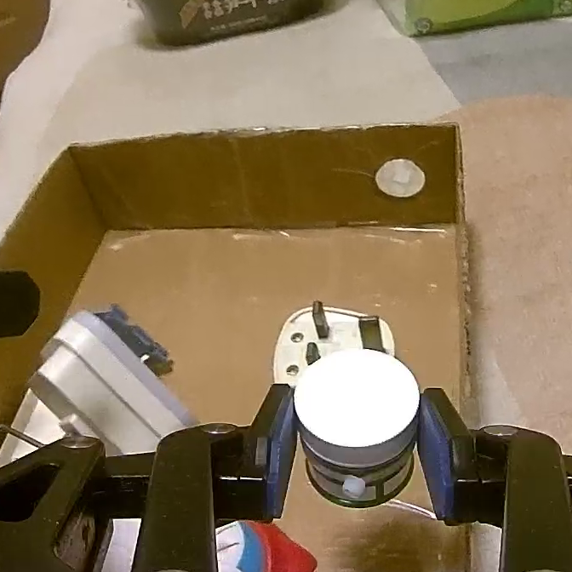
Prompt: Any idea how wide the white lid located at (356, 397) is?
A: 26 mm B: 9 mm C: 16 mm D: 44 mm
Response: A

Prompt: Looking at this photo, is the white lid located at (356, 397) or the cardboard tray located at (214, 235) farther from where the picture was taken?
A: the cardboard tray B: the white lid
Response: A

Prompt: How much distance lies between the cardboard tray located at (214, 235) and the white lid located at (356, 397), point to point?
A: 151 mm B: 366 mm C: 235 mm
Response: C

